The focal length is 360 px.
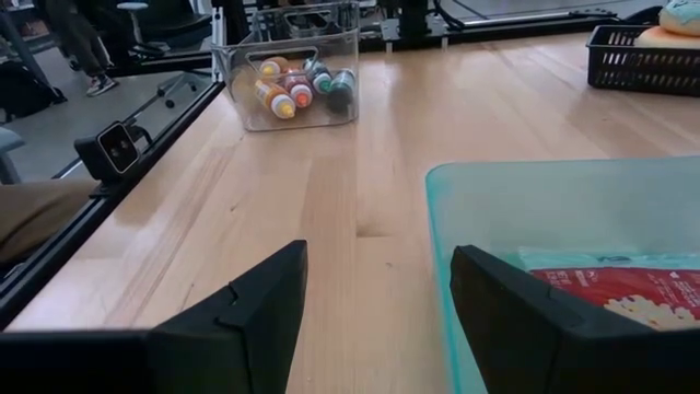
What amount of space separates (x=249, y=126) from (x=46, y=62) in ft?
14.333

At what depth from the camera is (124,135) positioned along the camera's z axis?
37.3 cm

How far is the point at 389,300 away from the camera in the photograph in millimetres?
222

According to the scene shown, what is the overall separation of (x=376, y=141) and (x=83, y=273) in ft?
0.955

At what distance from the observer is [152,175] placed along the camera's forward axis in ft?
1.259

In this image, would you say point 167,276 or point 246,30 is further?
point 246,30

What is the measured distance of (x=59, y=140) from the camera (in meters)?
2.637

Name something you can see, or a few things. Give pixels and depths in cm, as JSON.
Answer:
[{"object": "teal tray", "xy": [569, 208], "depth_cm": 22.1}]

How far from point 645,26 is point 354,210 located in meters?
0.472

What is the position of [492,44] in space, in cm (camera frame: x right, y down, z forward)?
(27.2, -28.3, 66.6)

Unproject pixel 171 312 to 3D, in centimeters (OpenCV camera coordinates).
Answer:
(-11.6, 7.7, 23.1)

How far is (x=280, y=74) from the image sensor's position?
40.9 cm

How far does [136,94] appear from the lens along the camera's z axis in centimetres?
335.5

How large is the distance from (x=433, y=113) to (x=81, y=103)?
3.953m

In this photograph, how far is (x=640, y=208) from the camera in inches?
8.43

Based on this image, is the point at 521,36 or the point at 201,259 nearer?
the point at 201,259

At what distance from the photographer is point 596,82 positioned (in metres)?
0.452

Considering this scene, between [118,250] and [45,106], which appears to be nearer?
[118,250]
